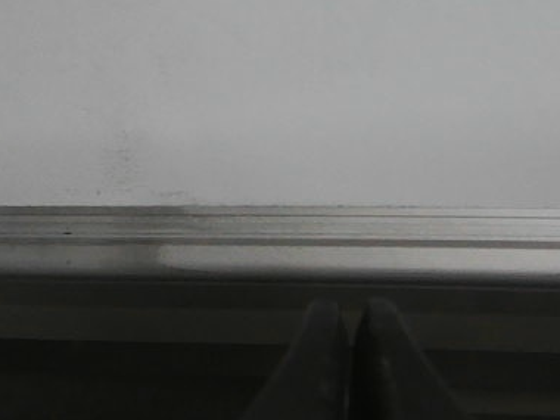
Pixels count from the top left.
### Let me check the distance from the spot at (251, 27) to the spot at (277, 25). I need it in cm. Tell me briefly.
The 3D distance between the spot at (251, 27) and the spot at (277, 25) comes to 0.8 centimetres.

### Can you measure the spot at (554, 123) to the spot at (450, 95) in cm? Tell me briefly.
The distance separating the spot at (554, 123) and the spot at (450, 95) is roughly 3.0 centimetres.

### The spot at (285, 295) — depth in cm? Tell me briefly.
The camera is separated from the spot at (285, 295) by 21.4 centimetres.

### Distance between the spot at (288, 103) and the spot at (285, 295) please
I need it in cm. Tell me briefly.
The distance separating the spot at (288, 103) and the spot at (285, 295) is roughly 5.7 centimetres.

